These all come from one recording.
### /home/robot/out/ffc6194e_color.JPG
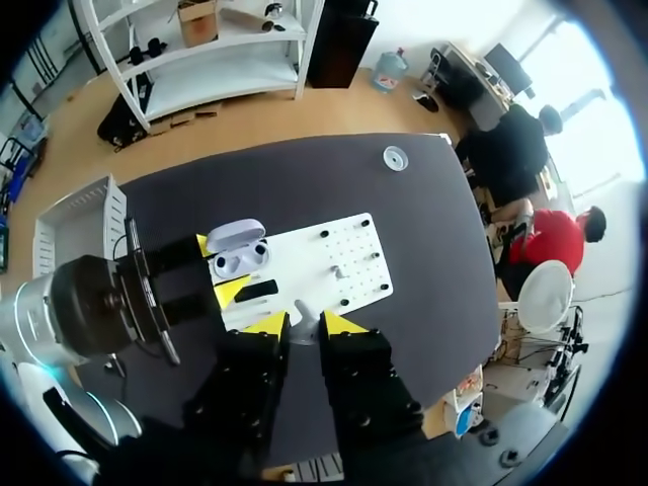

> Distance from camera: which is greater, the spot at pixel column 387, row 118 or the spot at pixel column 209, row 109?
the spot at pixel column 387, row 118
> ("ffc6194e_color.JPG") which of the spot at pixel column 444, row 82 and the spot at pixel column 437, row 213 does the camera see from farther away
the spot at pixel column 444, row 82
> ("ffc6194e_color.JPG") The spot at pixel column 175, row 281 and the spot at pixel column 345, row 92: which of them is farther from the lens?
the spot at pixel column 345, row 92
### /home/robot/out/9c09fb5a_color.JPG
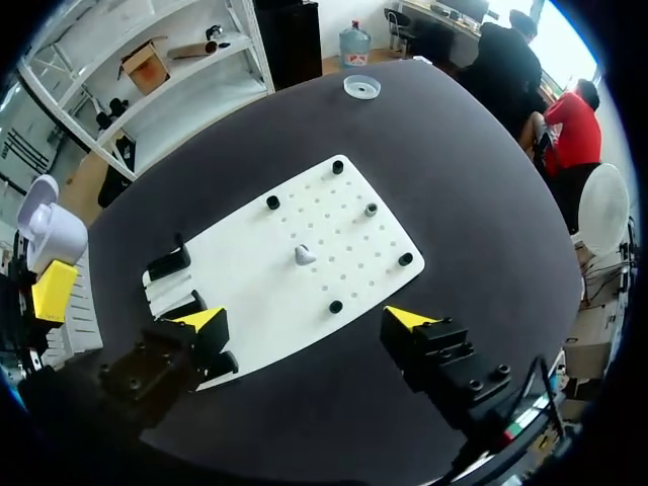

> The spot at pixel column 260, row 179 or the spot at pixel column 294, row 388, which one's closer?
the spot at pixel column 294, row 388
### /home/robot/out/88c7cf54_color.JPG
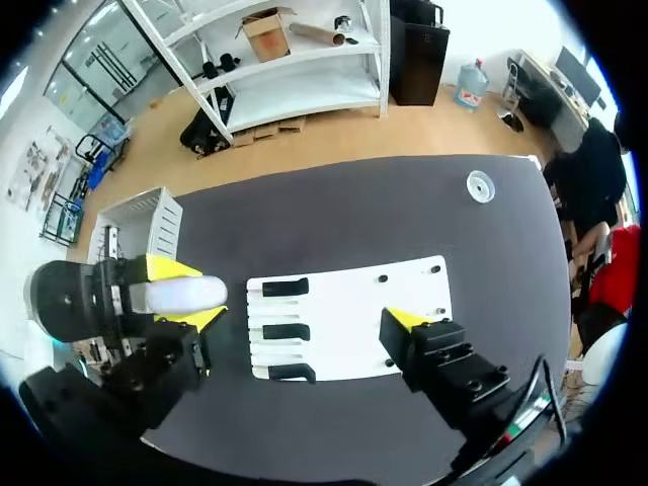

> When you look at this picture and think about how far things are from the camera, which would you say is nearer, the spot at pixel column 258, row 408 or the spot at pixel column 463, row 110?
the spot at pixel column 258, row 408
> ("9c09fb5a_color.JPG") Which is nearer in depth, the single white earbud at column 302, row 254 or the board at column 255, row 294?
the single white earbud
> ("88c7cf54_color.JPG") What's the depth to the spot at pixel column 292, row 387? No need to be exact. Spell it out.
two hundred fifty-eight millimetres
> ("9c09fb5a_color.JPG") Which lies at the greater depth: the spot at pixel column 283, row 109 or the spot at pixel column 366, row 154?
the spot at pixel column 283, row 109
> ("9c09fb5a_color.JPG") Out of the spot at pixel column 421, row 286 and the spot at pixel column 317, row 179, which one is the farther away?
the spot at pixel column 317, row 179
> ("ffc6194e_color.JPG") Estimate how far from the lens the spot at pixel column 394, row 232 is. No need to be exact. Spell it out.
four hundred millimetres
